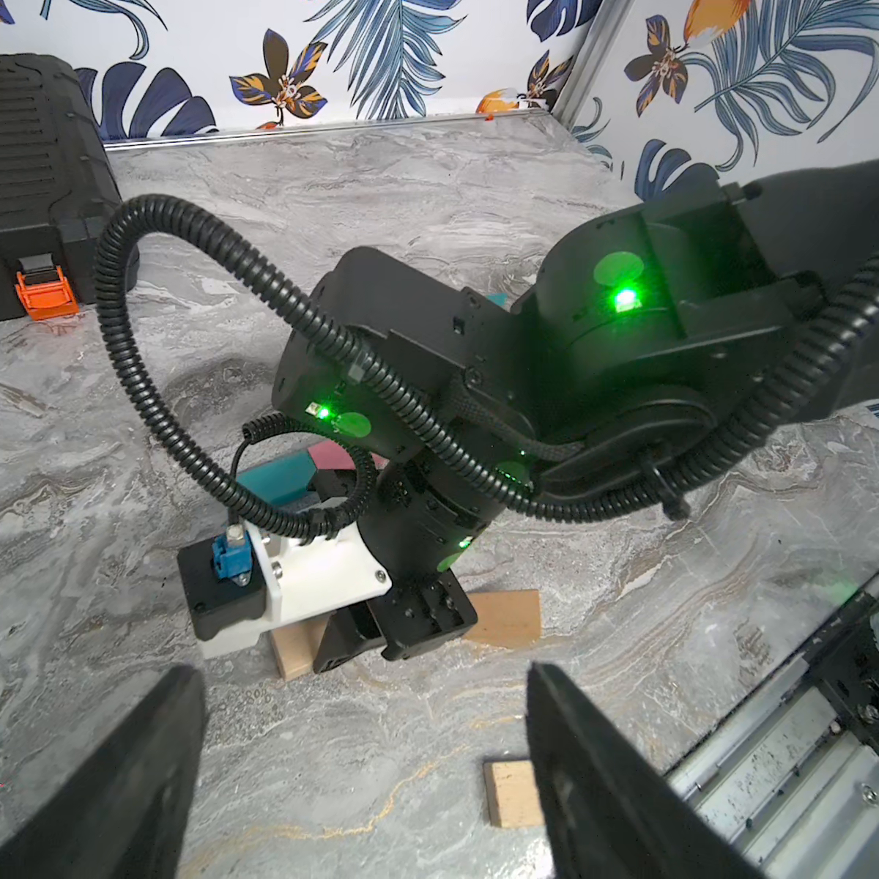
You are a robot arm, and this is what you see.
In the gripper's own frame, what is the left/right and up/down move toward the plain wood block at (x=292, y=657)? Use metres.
0.044 to the left, then 0.161 down

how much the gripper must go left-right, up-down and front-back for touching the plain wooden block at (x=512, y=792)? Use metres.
0.087 to the right, then 0.235 down, then 0.106 forward

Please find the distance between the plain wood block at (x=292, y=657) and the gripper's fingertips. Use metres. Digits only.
0.215

